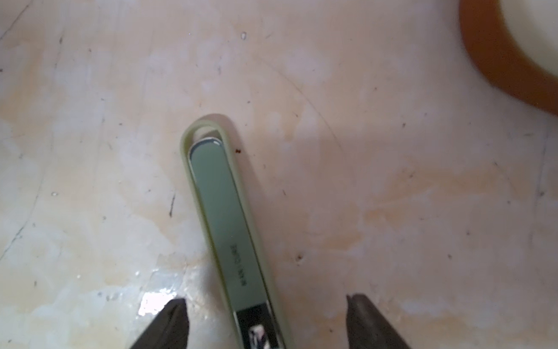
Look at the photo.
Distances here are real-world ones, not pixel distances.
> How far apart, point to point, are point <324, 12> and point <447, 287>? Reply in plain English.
~10.7 centimeters
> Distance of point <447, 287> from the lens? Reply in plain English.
Point <447, 287> sits about 11.3 centimeters away.
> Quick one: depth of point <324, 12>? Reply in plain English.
Maybe 10.9 centimeters.
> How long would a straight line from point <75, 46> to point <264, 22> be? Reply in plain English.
It comes to 7.9 centimeters.
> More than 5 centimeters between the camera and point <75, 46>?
yes
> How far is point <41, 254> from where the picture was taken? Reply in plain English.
11.4 centimeters, roughly.
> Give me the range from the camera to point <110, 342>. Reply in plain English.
11.5 centimeters, roughly.
